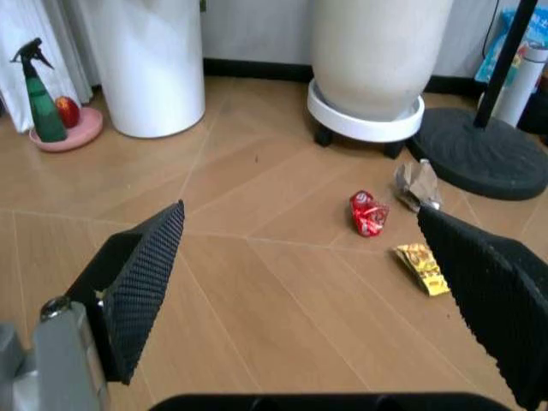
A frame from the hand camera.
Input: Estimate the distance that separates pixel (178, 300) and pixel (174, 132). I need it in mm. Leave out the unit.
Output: 545
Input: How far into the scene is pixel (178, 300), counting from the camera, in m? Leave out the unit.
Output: 0.566
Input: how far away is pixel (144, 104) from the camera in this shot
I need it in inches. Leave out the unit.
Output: 35.0
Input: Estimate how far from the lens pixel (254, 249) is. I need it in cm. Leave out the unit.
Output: 65.4
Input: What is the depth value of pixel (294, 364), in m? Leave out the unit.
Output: 0.492
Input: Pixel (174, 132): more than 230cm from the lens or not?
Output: No.
